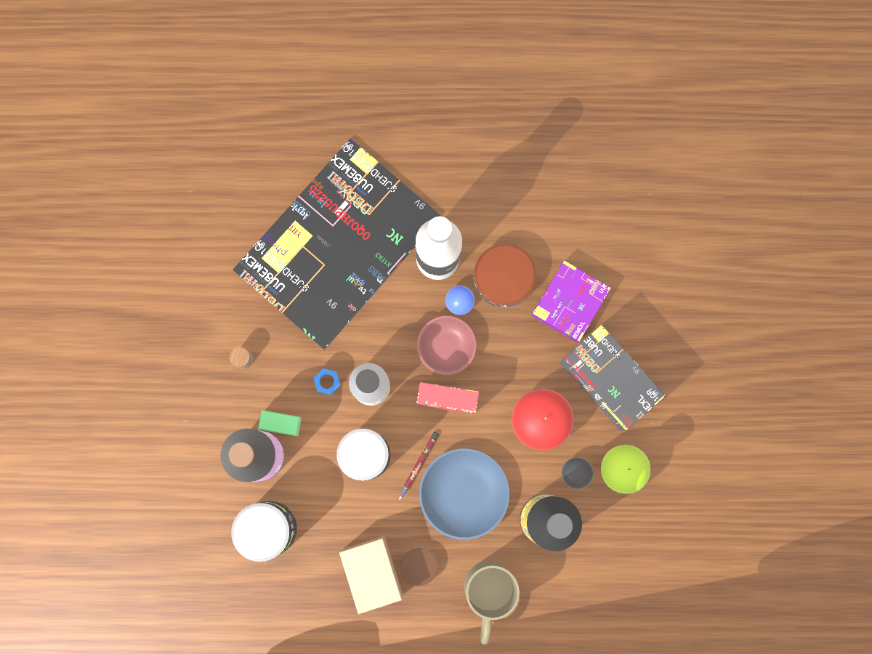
Prompt: Camera distance of the can @ <363, 454> in m? Tell me briefly.
Response: The depth of the can @ <363, 454> is 1.68 meters.

Prompt: What distance is the box @ <447, 398> from the camera at in m? Tell me briefly.
Response: Looking through the camera, the box @ <447, 398> is about 1.74 meters away.

Prompt: Is the spot at pixel <463, 116> less than 4 meters from the camera?
Response: yes

Prompt: Depth estimate for the bowl @ <463, 494>, please. [m] Tell me briefly.
Response: The estimated depth of the bowl @ <463, 494> from the camera is 1.79 meters.

Prompt: Find the depth of the spot at pixel <206, 193>. [m] Tell me briefly.
Response: The z-distance from the camera to the spot at pixel <206, 193> is 1.84 meters.

Prompt: The can @ <363, 454> to the box @ <447, 398>, how far in m? Tell me briefly.
Response: The distance separating the can @ <363, 454> and the box @ <447, 398> is roughly 0.14 meters.

Prompt: distance from camera to the spot at pixel <133, 159> in m? Tell me briefly.
Response: Along the camera's viewing axis, the spot at pixel <133, 159> is 1.84 meters out.

